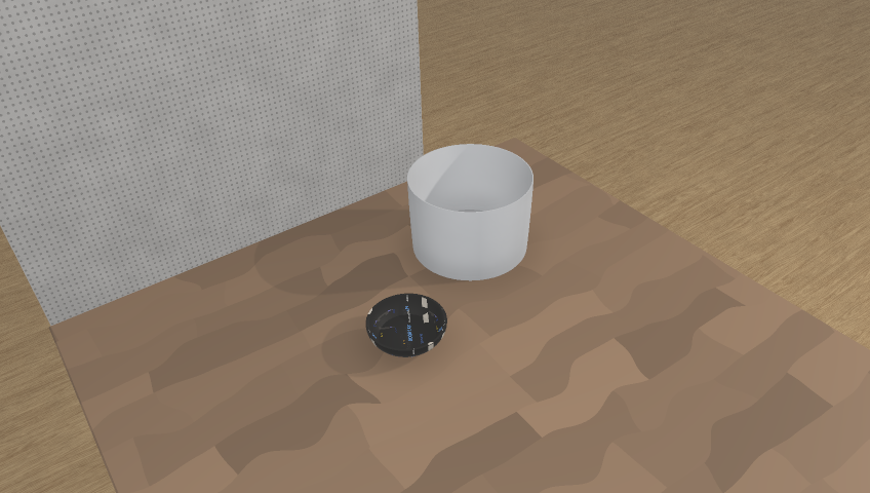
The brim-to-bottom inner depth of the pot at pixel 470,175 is 11 cm.
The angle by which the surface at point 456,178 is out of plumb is 1 deg.
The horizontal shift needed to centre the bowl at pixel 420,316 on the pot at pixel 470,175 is 21 cm.
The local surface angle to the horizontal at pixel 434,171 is 89 deg.
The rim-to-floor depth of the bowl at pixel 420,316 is 2 cm.
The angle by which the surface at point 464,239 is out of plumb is 1 deg.
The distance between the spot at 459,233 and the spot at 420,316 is 12 cm.
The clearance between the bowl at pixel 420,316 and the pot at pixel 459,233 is 7 cm.
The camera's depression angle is 38 deg.
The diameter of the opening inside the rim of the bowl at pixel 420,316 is 9 cm.
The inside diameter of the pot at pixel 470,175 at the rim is 17 cm.
